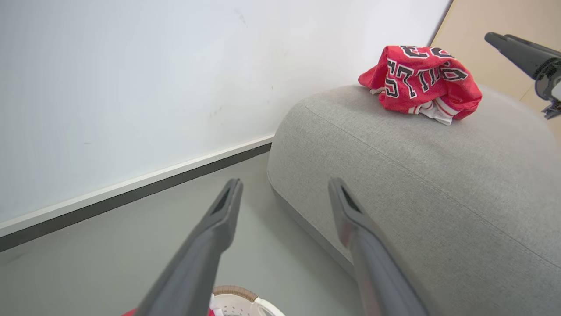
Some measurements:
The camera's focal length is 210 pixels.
**what depth is the surface at (491, 191) at
Report lengths in cm.**
29.3

**What's the depth to the surface at (340, 114), in cm?**
41.1

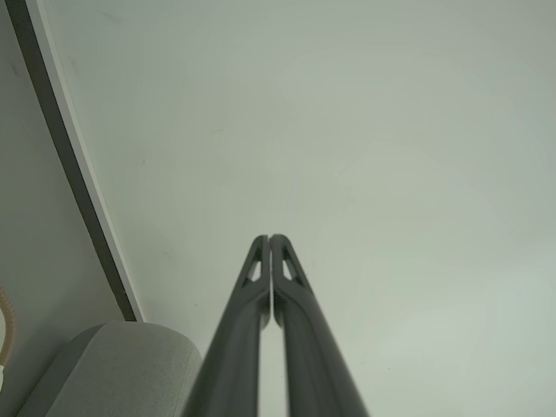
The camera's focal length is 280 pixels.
**what depth is the surface at (267, 36) at
Report lengths in cm.**
52.5

**What's the depth to the surface at (352, 125), in cm?**
61.1

